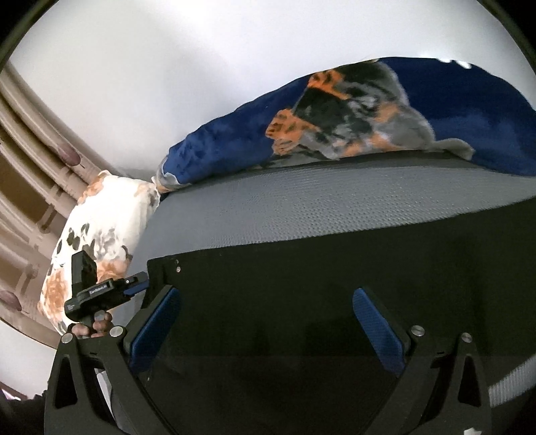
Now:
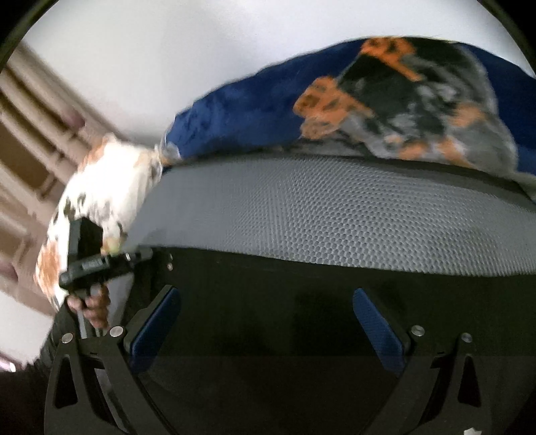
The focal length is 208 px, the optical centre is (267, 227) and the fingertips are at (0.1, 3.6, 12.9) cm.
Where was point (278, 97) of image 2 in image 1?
[253, 127]
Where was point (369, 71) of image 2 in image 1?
[313, 100]
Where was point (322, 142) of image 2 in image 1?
[289, 156]
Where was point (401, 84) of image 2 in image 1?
[336, 104]
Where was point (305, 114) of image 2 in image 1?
[274, 137]
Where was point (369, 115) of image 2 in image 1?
[318, 130]
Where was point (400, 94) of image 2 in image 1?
[337, 111]
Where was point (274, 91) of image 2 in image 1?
[250, 122]
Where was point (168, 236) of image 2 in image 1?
[171, 248]
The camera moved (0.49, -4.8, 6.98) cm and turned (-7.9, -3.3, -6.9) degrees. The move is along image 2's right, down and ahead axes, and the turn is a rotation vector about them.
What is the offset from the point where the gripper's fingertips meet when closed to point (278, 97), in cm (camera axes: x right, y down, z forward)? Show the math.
Match in image 1: (253, 127)
Lens distortion: too large to triangulate
Depth by eye ~ 18.4 cm
Right of the camera ~ 1.2 cm
Down from the camera ~ -13.4 cm
Offset = (right, down, depth) - fingertips = (1.2, -13.4, 18.4) - (0.1, 3.6, 12.9) = (1.1, -17.0, 5.5) cm
Between the fingers? no
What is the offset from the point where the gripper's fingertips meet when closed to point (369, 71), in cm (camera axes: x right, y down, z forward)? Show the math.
Match in image 1: (313, 100)
Lens distortion: too large to triangulate
Depth by eye ~ 12.2 cm
Right of the camera ~ 8.6 cm
Down from the camera ~ -13.2 cm
Offset = (right, down, depth) - fingertips = (8.6, -13.2, 12.2) - (0.1, 3.6, 12.9) = (8.5, -16.8, -0.7) cm
Between the fingers? no
